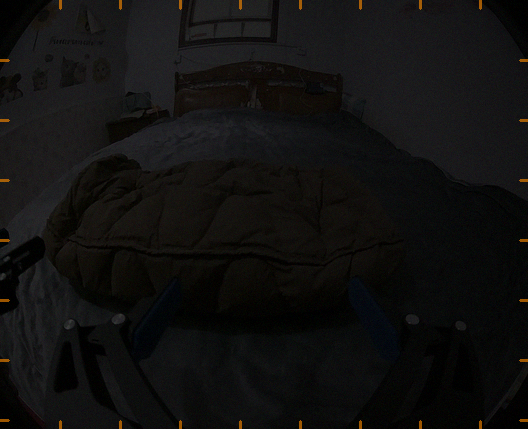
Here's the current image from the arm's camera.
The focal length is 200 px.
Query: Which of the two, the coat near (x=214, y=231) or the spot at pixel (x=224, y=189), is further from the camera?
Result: The spot at pixel (x=224, y=189).
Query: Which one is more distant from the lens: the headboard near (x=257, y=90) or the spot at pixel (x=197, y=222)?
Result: The headboard near (x=257, y=90).
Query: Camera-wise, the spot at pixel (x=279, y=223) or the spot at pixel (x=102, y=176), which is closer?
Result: The spot at pixel (x=279, y=223).
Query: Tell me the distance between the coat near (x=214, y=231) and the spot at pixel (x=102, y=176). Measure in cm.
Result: Roughly 26.0 cm.
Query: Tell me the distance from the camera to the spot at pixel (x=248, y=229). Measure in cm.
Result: Roughly 19.2 cm.
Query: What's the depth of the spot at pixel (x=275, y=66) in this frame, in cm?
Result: Roughly 163.7 cm.
